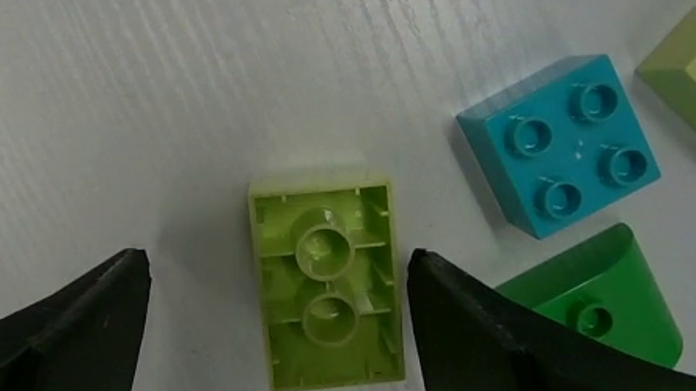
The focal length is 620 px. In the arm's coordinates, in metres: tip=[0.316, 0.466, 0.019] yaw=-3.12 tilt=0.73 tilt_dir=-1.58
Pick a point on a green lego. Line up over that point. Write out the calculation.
Green lego: at (324, 245)
Going straight down, the gripper lands at: (275, 263)
Error right in the image ≈ 0.010 m
Error up in the image ≈ 0.006 m
Image right, in the arm's axes = (cos(yaw), sin(yaw)) = (cos(-3.12), sin(-3.12)) = (-1.000, -0.022)
Image up, in the arm's axes = (-sin(yaw), cos(yaw)) = (0.022, -1.000)
Move = error right × image right + error up × image up = 0.010 × (-1.000, -0.022) + 0.006 × (0.022, -1.000) = (-0.010, -0.006) m
Goal = tip + move = (0.316, 0.466) + (-0.010, -0.006) = (0.306, 0.460) m
Length of the move = √((-0.010)² + (-0.006)²) = 0.012 m
Lined up before the move (within 0.02 m)? 0.012 < 0.02, so yes
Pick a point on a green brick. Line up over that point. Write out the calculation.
Green brick: at (600, 289)
Going straight down, the gripper lands at: (275, 263)
Error right in the image ≈ 0.074 m
Error up in the image ≈ -0.005 m
Image right, in the arm's axes = (cos(yaw), sin(yaw)) = (cos(-3.12), sin(-3.12)) = (-1.000, -0.022)
Image up, in the arm's axes = (-sin(yaw), cos(yaw)) = (0.022, -1.000)
Move = error right × image right + error up × image up = 0.074 × (-1.000, -0.022) + (-0.005) × (0.022, -1.000) = (-0.074, 0.003) m
Goal = tip + move = (0.316, 0.466) + (-0.074, 0.003) = (0.242, 0.469) m
Length of the move = √((-0.074)² + 0.003²) = 0.074 m
Lined up before the move (within 0.02 m)? 0.074 ≥ 0.02, so no
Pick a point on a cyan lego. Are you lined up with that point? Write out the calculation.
Cyan lego: at (558, 143)
Going straight down, the gripper lands at: (275, 263)
Error right in the image ≈ 0.062 m
Error up in the image ≈ 0.029 m
Image right, in the arm's axes = (cos(yaw), sin(yaw)) = (cos(-3.12), sin(-3.12)) = (-1.000, -0.022)
Image up, in the arm's axes = (-sin(yaw), cos(yaw)) = (0.022, -1.000)
Move = error right × image right + error up × image up = 0.062 × (-1.000, -0.022) + 0.029 × (0.022, -1.000) = (-0.061, -0.030) m
Goal = tip + move = (0.316, 0.466) + (-0.061, -0.030) = (0.255, 0.436) m
Length of the move = √((-0.061)² + (-0.030)²) = 0.068 m
Lined up (within 0.02 m)? 0.068 ≥ 0.02, so no
